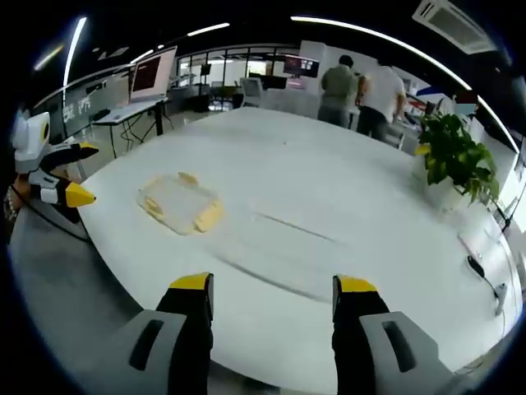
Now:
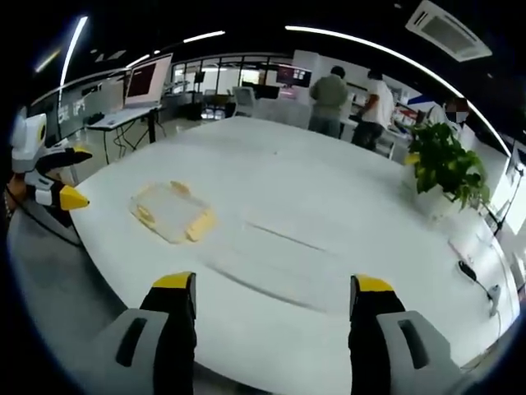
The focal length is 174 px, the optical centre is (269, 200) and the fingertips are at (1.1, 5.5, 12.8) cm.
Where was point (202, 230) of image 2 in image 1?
[211, 221]
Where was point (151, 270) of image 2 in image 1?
[161, 263]
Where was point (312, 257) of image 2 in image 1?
[321, 247]
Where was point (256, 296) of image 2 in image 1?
[266, 288]
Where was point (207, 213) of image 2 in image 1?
[216, 204]
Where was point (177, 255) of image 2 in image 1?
[186, 246]
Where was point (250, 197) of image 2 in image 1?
[259, 187]
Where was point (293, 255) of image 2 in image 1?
[302, 245]
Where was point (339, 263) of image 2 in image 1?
[347, 254]
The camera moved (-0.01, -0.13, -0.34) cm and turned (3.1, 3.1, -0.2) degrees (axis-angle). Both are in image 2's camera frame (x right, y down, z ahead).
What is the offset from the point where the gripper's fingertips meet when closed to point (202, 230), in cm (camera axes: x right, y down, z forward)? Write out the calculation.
In image 1: (211, 221)
Lens distortion: small
Corrected for the turn = (211, 221) rotated by (-3.1, -3.1, 0.2) degrees = (200, 231)
Parallax in x = 200 − 202 = -2 px, too small to triangulate
Depth by eye ≈ 27.1 cm
Right of the camera ≈ -11.1 cm
Down from the camera ≈ 4.9 cm
From the fingertips = (right, down, depth) − fingertips = (-11.1, 4.9, 27.1) − (1.1, 5.5, 12.8) = (-12.2, -0.6, 14.3) cm
If I closed now, would that point be between the fingertips? no
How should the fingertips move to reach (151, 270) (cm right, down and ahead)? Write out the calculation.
In image 1: (161, 263)
Lens distortion: too large to triangulate
Depth by eye ≈ 19.3 cm
Right of the camera ≈ -17.0 cm
Down from the camera ≈ 10.0 cm
From the fingertips = (right, down, depth) − fingertips = (-17.0, 10.0, 19.3) − (1.1, 5.5, 12.8) = (-18.1, 4.5, 6.5) cm
If I closed now, would that point be between the fingertips? no
